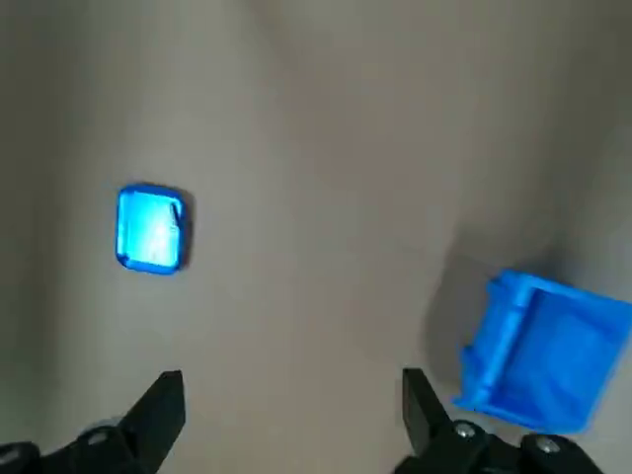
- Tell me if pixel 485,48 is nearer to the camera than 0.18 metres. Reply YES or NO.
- NO
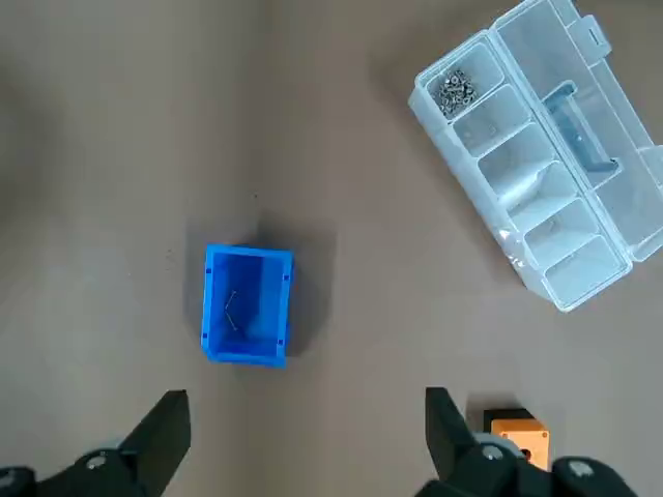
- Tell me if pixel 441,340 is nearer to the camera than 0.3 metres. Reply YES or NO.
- NO
